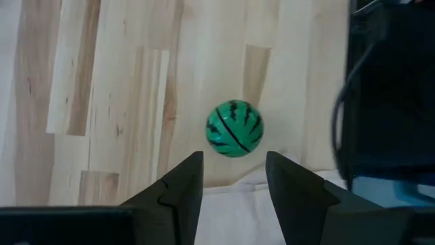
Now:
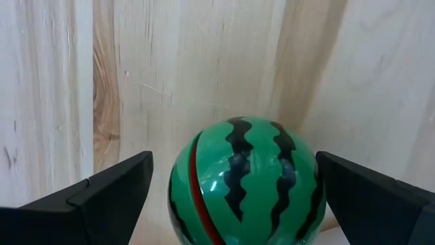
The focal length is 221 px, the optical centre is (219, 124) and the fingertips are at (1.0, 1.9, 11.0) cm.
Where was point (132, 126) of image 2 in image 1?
[181, 112]
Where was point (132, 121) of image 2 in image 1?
[181, 110]
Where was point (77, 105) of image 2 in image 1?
[156, 104]
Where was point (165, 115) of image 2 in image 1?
[196, 106]
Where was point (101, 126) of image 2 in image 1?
[166, 114]
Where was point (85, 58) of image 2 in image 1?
[162, 82]
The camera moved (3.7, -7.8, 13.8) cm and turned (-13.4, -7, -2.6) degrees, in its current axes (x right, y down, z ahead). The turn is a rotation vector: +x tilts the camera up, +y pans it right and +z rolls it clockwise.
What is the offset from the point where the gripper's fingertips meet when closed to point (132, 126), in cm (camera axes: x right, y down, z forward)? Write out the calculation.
In image 1: (181, 112)
Lens distortion: small
Corrected for the turn = (181, 112) rotated by (13.4, 7, 2.6) degrees = (209, 58)
Shift in x = 209 − 132 = 77 px
Pixels from centre = 209 − 219 = -10 px
Depth = (focal length × move right − pixels from centre × move ahead) / shift = (221 × 3.7 − (-10) × 13.8) / 77 = (817.7 − (-138)) / 77 = 955.7 / 77 = 12.4 cm
Right of the camera = (x − centre x) × depth / focal length = (132 − 219) × 12.4 / 221 = -4.9 cm
Down from the camera = (y − centre y) × depth / focal length = (126 − 124) × 12.4 / 221 = 0.1 cm
From the fingertips = (right, down, depth) − fingertips = (-4.9, 0.1, 12.4) − (1.0, 1.9, 11.0) = (-5.9, -1.8, 1.4) cm
Between the fingers? no
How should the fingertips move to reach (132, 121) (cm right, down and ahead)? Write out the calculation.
In image 1: (181, 110)
Lens distortion: small
Corrected for the turn = (181, 110) rotated by (13.4, 7, 2.6) degrees = (209, 56)
Shift in x = 209 − 132 = 77 px
Pixels from centre = 209 − 219 = -10 px
Depth = (focal length × move right − pixels from centre × move ahead) / shift = (221 × 3.7 − (-10) × 13.8) / 77 = (817.7 − (-138)) / 77 = 955.7 / 77 = 12.4 cm
Right of the camera = (x − centre x) × depth / focal length = (132 − 219) × 12.4 / 221 = -4.9 cm
Down from the camera = (y − centre y) × depth / focal length = (121 − 124) × 12.4 / 221 = -0.2 cm
From the fingertips = (right, down, depth) − fingertips = (-4.9, -0.2, 12.4) − (1.0, 1.9, 11.0) = (-5.9, -2.1, 1.4) cm
Between the fingers? no
